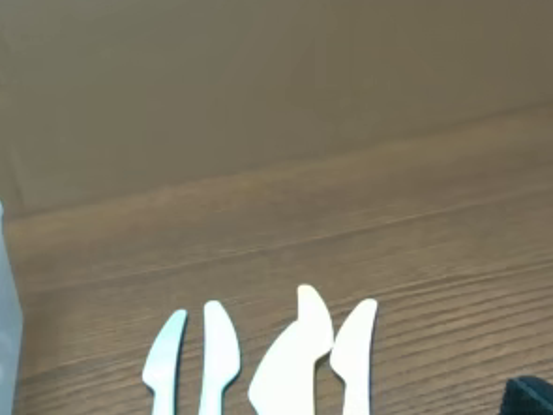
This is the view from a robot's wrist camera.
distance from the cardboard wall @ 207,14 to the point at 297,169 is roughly 0.18 metres
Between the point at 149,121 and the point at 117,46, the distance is 0.08 metres.
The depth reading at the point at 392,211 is 0.53 metres.
